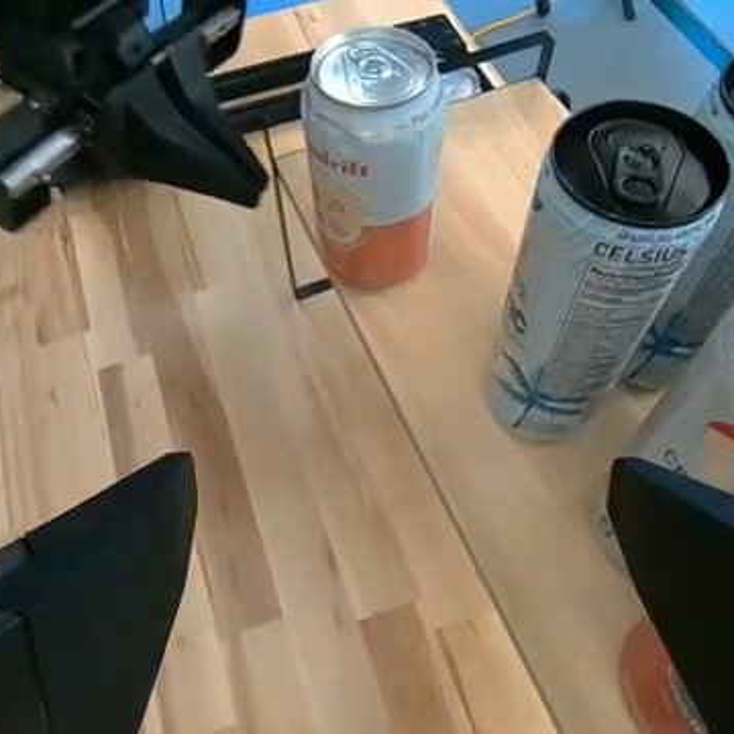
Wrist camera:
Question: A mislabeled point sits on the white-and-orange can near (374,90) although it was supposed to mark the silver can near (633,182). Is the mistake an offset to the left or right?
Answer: left

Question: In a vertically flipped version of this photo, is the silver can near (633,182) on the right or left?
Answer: right

